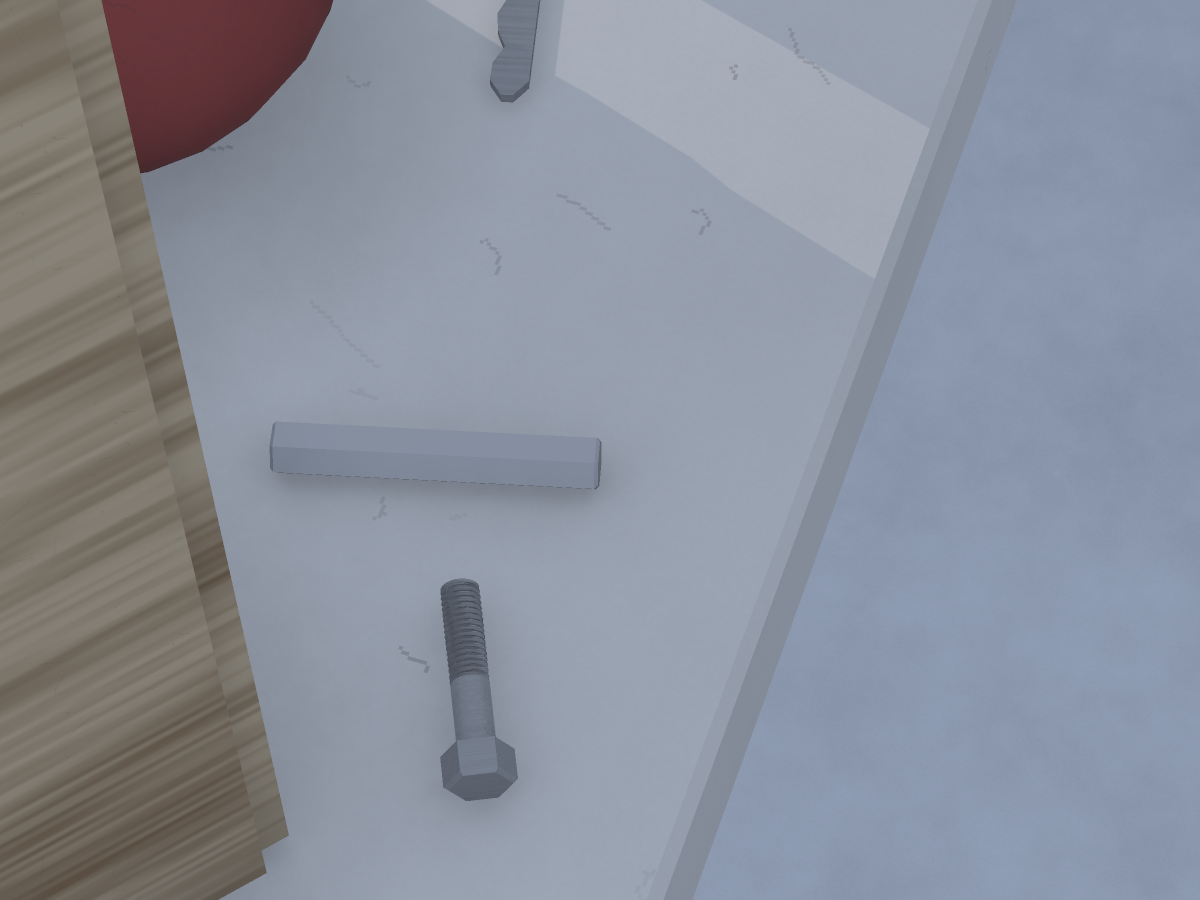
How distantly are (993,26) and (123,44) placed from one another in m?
0.158

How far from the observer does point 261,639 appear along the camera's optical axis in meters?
0.565

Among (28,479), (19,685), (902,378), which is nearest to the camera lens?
(28,479)

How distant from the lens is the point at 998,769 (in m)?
1.582

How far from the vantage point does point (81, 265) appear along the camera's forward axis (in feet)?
1.342

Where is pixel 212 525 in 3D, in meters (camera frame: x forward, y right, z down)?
(0.471, -0.048, 0.009)

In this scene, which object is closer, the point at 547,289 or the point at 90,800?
the point at 90,800

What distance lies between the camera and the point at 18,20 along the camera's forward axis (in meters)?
0.372

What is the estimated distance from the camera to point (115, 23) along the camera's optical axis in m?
0.554

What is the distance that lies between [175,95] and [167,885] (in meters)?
0.119

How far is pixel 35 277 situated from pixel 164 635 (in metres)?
0.083

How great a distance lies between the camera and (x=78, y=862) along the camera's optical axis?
51.1 centimetres

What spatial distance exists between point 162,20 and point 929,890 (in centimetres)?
104.6

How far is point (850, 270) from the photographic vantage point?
59.6 cm

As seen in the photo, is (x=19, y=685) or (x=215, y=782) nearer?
(x=19, y=685)

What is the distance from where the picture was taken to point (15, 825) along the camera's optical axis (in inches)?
19.46

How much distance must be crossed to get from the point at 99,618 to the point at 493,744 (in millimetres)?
93

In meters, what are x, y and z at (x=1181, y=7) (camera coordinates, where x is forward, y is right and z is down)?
(1.786, 0.273, -0.208)

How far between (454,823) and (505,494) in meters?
0.055

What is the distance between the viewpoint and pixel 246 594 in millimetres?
569

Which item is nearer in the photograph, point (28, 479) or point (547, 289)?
point (28, 479)

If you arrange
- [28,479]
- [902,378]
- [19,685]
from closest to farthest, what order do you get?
[28,479]
[19,685]
[902,378]

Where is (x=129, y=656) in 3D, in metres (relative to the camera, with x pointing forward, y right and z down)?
(0.477, -0.059, 0.026)
